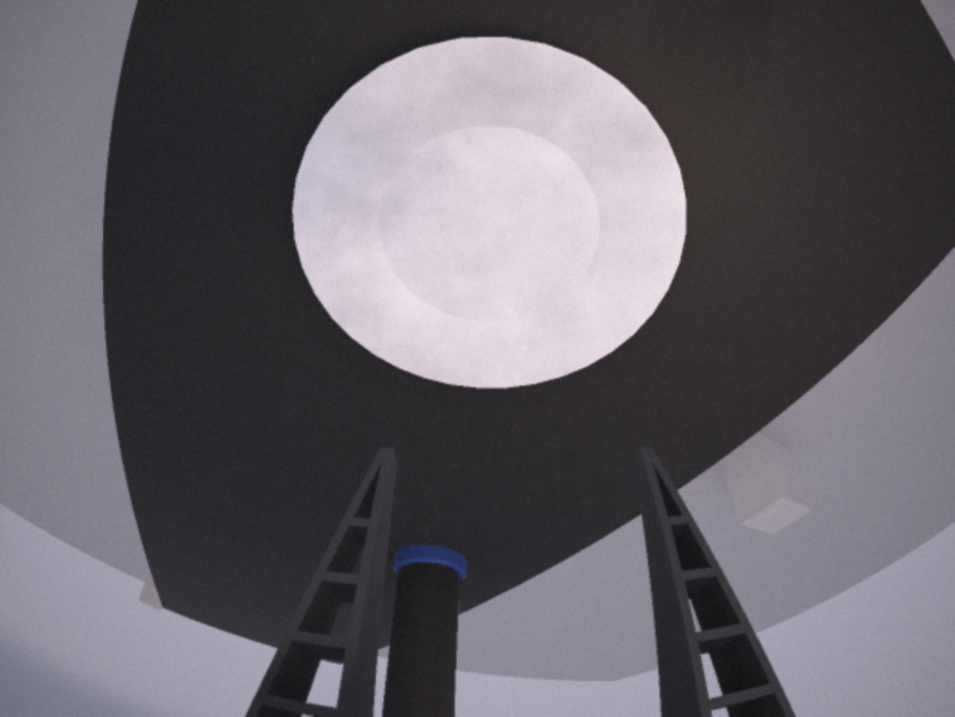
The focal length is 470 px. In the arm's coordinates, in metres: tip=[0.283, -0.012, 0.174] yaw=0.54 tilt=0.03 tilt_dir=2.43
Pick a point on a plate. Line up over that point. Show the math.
Plate: pixel (490, 212)
Going straight down, the gripper lands at: (508, 218)
Error right in the picture ≈ -0.010 m
Error up in the picture ≈ 0.003 m
Picture right, in the arm's axes = (cos(yaw), sin(yaw)) = (cos(0.54), sin(0.54)) = (0.858, 0.514)
Picture up, in the arm's axes = (-sin(yaw), cos(yaw)) = (-0.514, 0.858)
Move = error right · picture right + error up · picture up = -0.010 · (0.858, 0.514) + 0.003 · (-0.514, 0.858) = (-0.010, -0.003) m
Goal = tip + move = (0.283, -0.012) + (-0.010, -0.003) = (0.273, -0.015) m
Length of the move = √((-0.010)² + (-0.003)²) = 0.010 m
Already lined up (within 0.02 m)? 0.010 < 0.02, so yes
